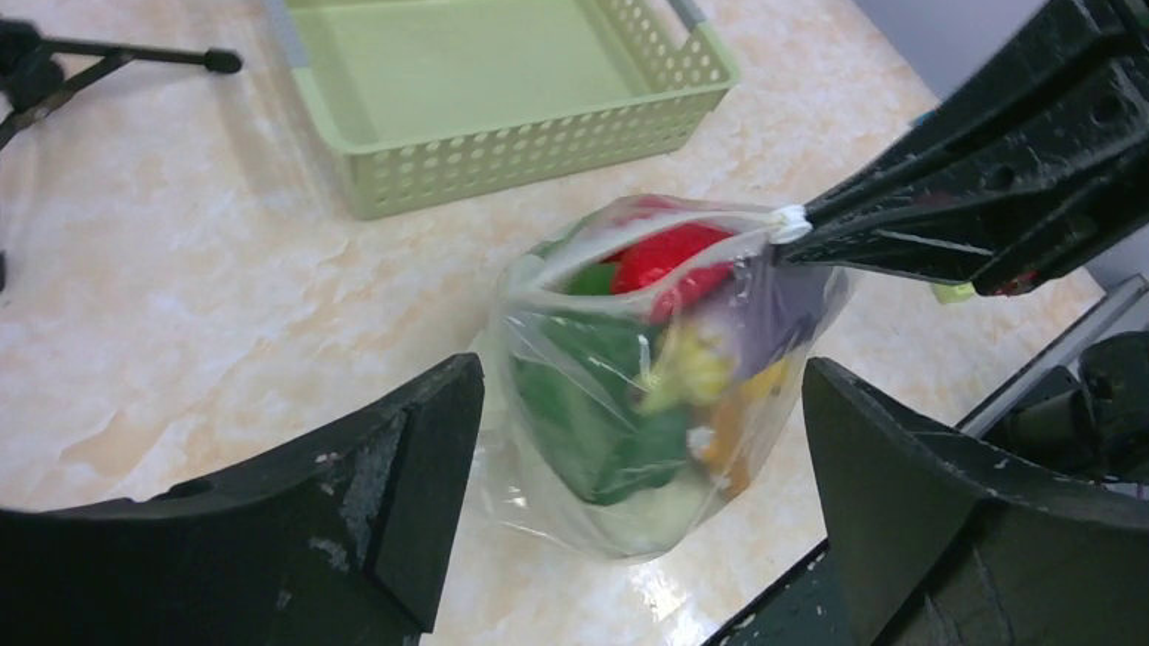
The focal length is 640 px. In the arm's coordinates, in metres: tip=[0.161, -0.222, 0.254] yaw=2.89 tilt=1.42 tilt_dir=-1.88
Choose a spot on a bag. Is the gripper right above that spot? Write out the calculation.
Bag: at (646, 339)
Where the gripper would land: (491, 547)
Offset right in the image ≈ 0.019 m
Offset up in the image ≈ 0.035 m
Image right, in the arm's axes = (cos(yaw), sin(yaw)) = (cos(2.89), sin(2.89)) = (-0.969, 0.249)
Image up, in the arm's axes = (-sin(yaw), cos(yaw)) = (-0.249, -0.969)
Move = offset right × image right + offset up × image up = 0.019 × (-0.969, 0.249) + 0.035 × (-0.249, -0.969) = (-0.027, -0.029) m
Target = tip + move = (0.161, -0.222) + (-0.027, -0.029) = (0.134, -0.251) m
Distance to move = √((-0.027)² + (-0.029)²) = 0.040 m
Lined up (within 0.02 m)? 0.040 ≥ 0.02, so no
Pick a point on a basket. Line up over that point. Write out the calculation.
Basket: at (494, 70)
Where the gripper would land: (491, 547)
Offset right in the image ≈ -0.041 m
Offset up in the image ≈ 0.353 m
Image right, in the arm's axes = (cos(yaw), sin(yaw)) = (cos(2.89), sin(2.89)) = (-0.969, 0.249)
Image up, in the arm's axes = (-sin(yaw), cos(yaw)) = (-0.249, -0.969)
Move = offset right × image right + offset up × image up = -0.041 × (-0.969, 0.249) + 0.353 × (-0.249, -0.969) = (-0.048, -0.352) m
Target = tip + move = (0.161, -0.222) + (-0.048, -0.352) = (0.113, -0.574) m
Distance to move = √((-0.048)² + (-0.352)²) = 0.355 m
Lined up already (within 0.02 m)? 0.355 ≥ 0.02, so no
